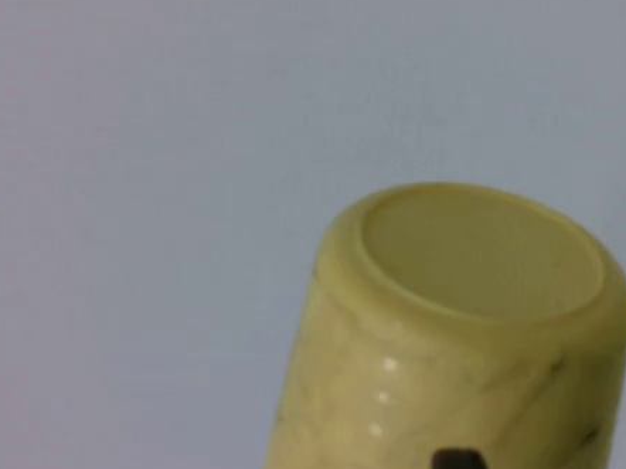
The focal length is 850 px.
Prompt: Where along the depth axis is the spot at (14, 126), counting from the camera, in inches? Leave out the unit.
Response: 15.1

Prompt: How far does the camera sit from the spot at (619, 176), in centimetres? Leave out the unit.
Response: 33.8

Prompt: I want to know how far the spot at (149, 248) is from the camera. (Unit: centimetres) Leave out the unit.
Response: 38.8

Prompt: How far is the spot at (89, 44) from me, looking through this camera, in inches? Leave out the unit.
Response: 14.4

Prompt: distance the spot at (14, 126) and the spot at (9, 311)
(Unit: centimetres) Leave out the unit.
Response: 8.7

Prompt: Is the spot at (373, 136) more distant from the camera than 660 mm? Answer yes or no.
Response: no

